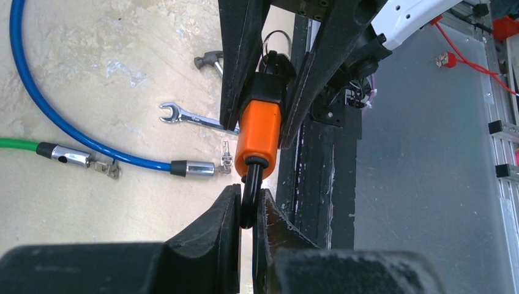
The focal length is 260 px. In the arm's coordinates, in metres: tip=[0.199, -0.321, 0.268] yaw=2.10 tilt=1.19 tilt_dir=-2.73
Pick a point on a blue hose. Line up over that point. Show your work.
Blue hose: pixel (152, 165)
Going straight down, the gripper lands at: (249, 192)
Error right in the image ≈ -0.078 m
Error up in the image ≈ 0.071 m
Image right, in the arm's axes = (cos(yaw), sin(yaw)) = (cos(2.10), sin(2.10)) = (-0.505, 0.863)
Image up, in the arm's axes = (-sin(yaw), cos(yaw)) = (-0.863, -0.505)
Move = error right · image right + error up · image up = -0.078 · (-0.505, 0.863) + 0.071 · (-0.863, -0.505) = (-0.022, -0.103) m
Target = tip + move = (0.199, -0.321) + (-0.022, -0.103) = (0.177, -0.424) m
Distance to move = √((-0.022)² + (-0.103)²) = 0.105 m
Lined up before moving (within 0.02 m)? 0.105 ≥ 0.02, so no
